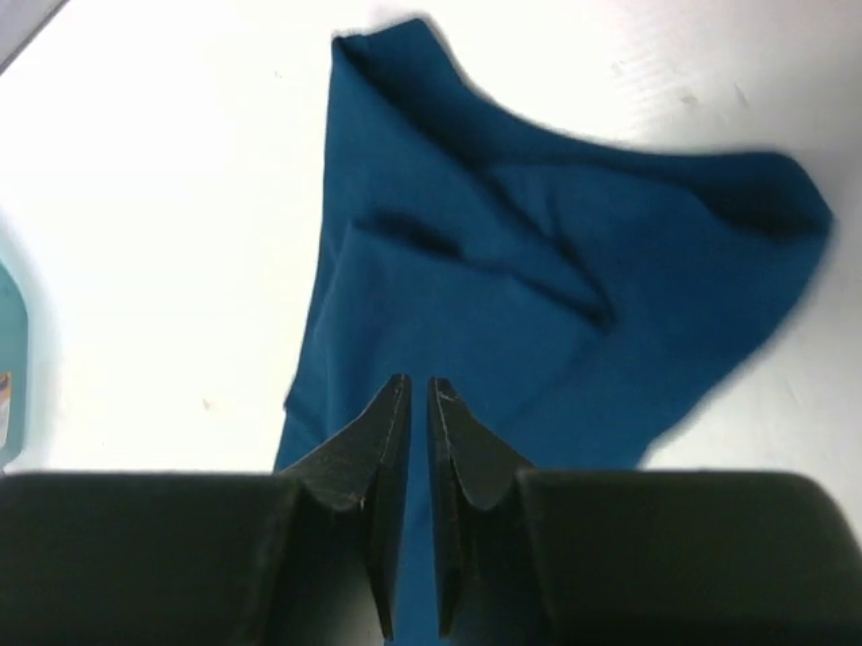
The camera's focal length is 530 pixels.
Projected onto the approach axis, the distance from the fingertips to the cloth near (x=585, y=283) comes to 0.072 meters.
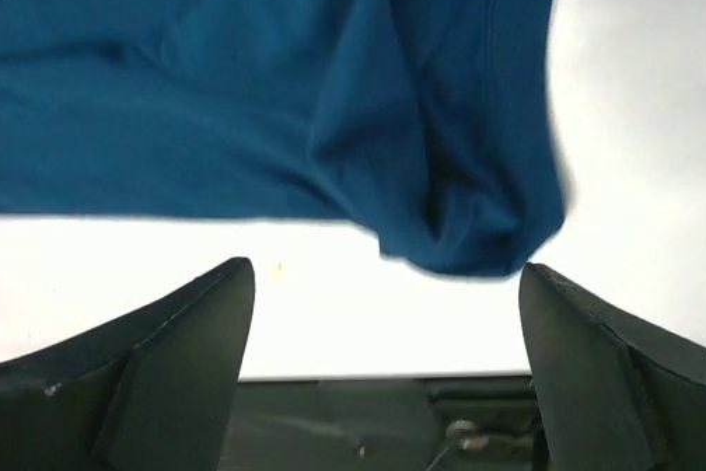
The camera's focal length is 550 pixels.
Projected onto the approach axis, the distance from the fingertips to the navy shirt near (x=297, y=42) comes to 0.141 meters.
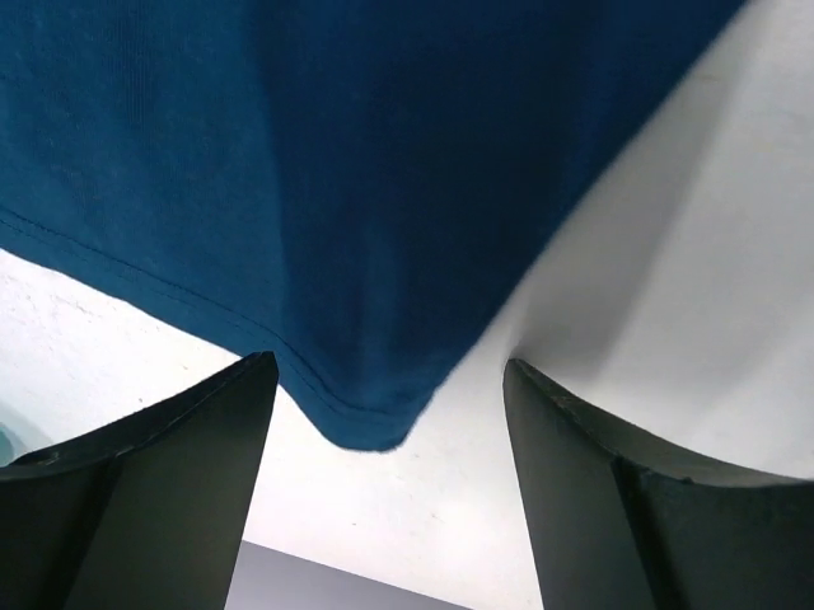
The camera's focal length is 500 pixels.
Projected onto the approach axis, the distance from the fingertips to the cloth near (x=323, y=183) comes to 0.017 meters.
